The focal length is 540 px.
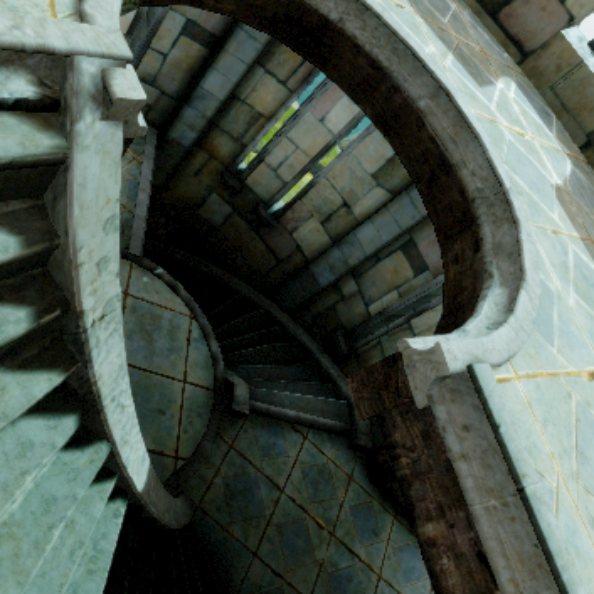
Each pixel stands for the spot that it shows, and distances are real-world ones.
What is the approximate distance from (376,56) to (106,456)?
12.7ft

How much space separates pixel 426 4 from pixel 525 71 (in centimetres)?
182

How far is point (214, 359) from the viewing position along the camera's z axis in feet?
24.7

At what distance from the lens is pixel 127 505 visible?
12.4ft

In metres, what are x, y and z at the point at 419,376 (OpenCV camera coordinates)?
(0.62, 0.41, 2.89)

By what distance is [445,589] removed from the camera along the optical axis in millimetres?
2836

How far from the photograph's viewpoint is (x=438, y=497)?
2891 millimetres

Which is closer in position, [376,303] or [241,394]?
[241,394]

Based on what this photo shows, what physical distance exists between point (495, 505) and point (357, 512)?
5.67 meters

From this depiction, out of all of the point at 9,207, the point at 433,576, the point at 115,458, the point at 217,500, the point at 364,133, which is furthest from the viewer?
the point at 364,133

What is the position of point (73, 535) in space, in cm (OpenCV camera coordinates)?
(-132, 140, 302)

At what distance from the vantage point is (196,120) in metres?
8.59

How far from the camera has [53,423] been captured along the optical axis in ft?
8.85

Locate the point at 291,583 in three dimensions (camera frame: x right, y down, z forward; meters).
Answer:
(-0.10, 3.56, 6.74)

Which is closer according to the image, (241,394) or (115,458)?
(115,458)

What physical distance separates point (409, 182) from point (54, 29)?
262 inches

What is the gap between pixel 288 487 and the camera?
7374 millimetres

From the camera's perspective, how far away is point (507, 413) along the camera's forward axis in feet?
9.32

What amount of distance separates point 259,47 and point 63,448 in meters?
6.48

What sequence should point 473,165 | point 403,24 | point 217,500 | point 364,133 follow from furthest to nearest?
point 364,133 > point 217,500 > point 403,24 > point 473,165

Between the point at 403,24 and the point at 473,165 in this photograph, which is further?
the point at 403,24

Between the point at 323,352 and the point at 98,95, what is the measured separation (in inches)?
304

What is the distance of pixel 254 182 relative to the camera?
9.43 metres
